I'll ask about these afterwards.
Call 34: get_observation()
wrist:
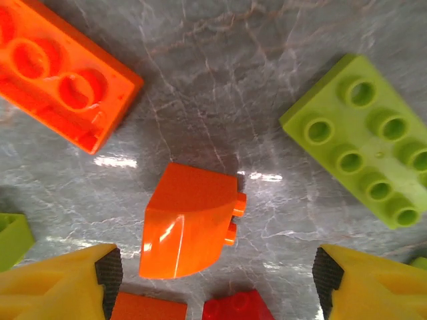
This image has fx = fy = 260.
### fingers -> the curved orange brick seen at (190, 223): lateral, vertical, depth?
left: 0.9 centimetres, then up: 1.7 centimetres, then back: 0.2 centimetres

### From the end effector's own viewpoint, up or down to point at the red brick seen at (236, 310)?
down

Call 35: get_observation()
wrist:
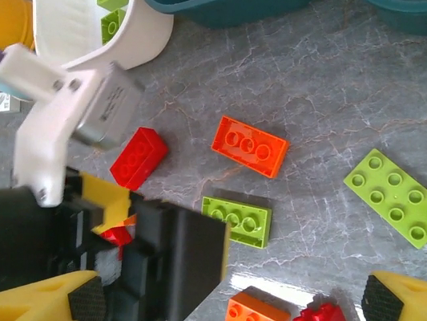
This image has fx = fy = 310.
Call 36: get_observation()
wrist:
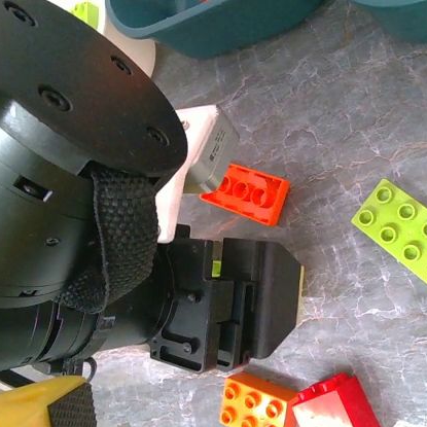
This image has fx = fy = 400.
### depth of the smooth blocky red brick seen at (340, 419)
roughly 21.3 centimetres

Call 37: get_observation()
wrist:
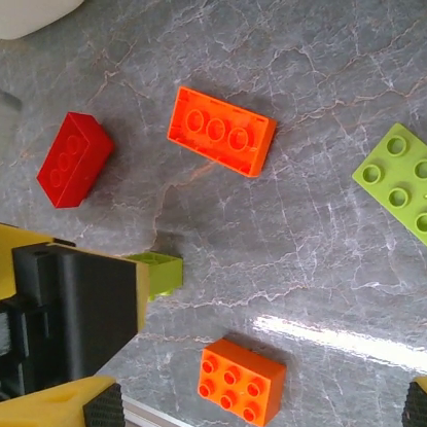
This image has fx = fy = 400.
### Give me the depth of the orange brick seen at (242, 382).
roughly 22.8 centimetres

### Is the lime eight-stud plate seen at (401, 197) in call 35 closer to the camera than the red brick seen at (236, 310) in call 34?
no

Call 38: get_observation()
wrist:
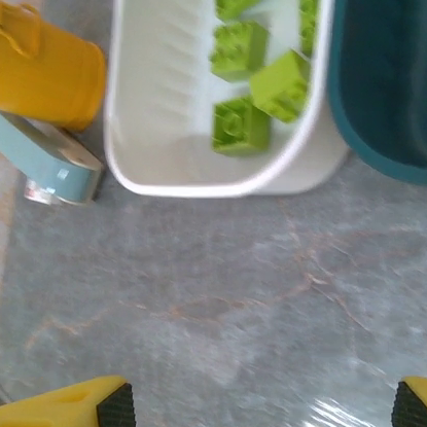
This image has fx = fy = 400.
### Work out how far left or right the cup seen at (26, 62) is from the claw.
left: 19.8 centimetres

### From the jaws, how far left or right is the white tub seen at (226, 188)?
left: 1.7 centimetres

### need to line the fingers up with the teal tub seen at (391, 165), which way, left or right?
right

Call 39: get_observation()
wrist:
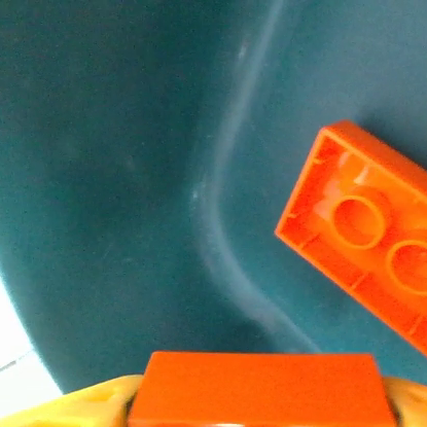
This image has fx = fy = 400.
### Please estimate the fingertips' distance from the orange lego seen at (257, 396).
roughly 2.1 centimetres

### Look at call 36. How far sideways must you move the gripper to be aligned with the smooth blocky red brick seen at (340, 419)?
right: 4.1 centimetres

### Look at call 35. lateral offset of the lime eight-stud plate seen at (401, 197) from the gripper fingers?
right: 10.9 centimetres

